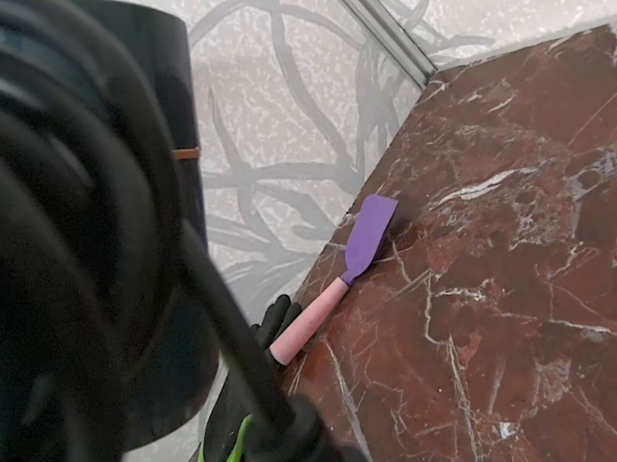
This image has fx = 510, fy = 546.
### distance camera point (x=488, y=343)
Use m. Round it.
0.36 m

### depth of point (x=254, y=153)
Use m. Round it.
0.70 m

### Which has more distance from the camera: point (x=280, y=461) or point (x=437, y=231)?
Point (x=437, y=231)

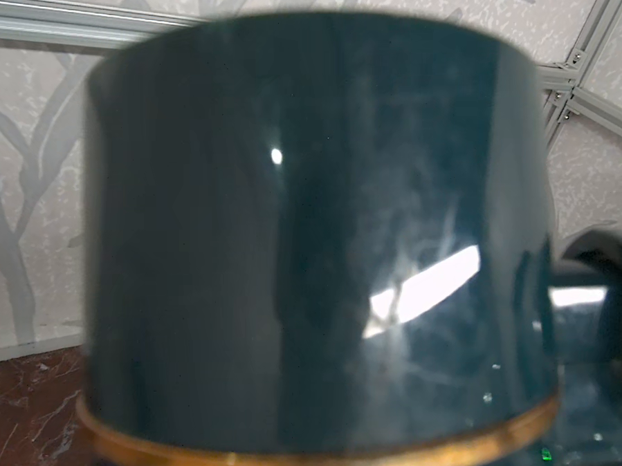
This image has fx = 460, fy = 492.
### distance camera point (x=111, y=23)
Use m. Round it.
0.43 m

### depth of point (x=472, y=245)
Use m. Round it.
0.05 m

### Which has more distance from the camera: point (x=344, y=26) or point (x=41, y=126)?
Point (x=41, y=126)

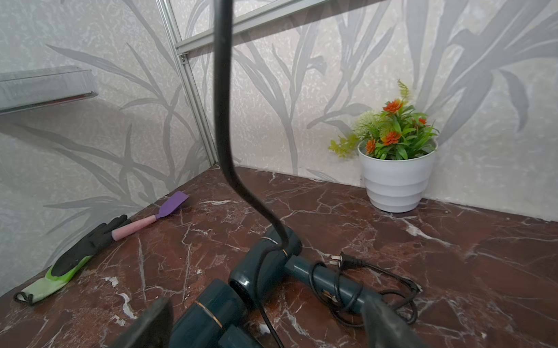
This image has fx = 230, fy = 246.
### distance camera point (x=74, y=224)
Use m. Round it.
0.61 m

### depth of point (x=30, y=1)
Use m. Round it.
0.50 m

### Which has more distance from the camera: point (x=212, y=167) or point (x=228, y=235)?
Point (x=212, y=167)

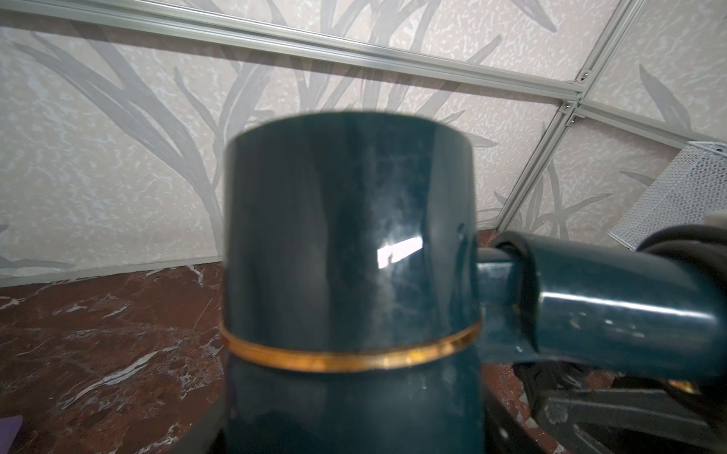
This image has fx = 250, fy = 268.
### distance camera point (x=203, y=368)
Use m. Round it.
0.38 m

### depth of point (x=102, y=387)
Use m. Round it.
0.34 m

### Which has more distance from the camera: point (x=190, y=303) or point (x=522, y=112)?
Point (x=522, y=112)

